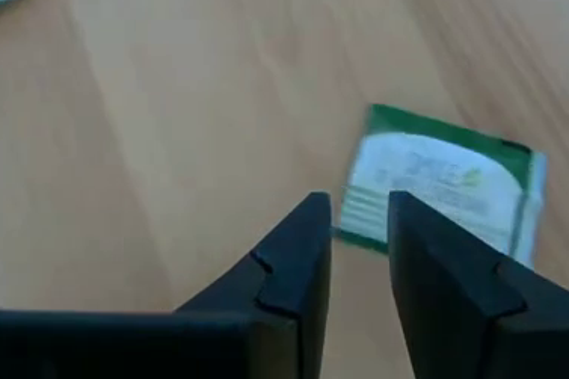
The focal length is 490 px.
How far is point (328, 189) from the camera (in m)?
0.141
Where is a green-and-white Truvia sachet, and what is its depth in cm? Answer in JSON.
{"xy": [471, 172], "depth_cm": 14.1}
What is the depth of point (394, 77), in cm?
14.7
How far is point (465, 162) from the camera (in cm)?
14.1
